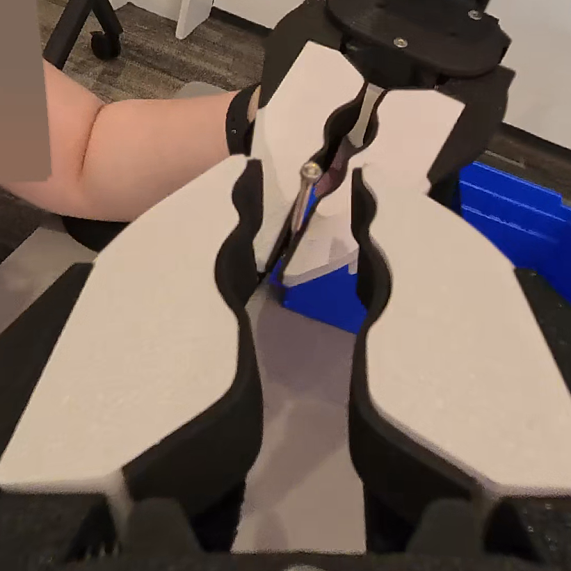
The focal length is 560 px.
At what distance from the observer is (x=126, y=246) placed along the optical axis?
0.097m

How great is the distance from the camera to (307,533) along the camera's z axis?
367 millimetres

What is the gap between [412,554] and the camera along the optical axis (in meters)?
0.056

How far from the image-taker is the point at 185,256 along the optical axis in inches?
3.73

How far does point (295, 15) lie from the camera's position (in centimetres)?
20.6

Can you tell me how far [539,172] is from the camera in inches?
104.61

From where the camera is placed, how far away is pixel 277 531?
363 mm

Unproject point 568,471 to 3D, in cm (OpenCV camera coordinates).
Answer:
(3.2, 2.0, 6.6)

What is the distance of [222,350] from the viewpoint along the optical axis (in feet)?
0.262

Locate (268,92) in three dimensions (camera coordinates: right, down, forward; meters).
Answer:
(-0.006, -0.067, 0.184)

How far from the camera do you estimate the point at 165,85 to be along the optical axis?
221.8cm

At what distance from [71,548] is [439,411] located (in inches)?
1.70

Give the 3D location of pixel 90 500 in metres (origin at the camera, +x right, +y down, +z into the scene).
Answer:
(-0.021, 0.022, 0.065)
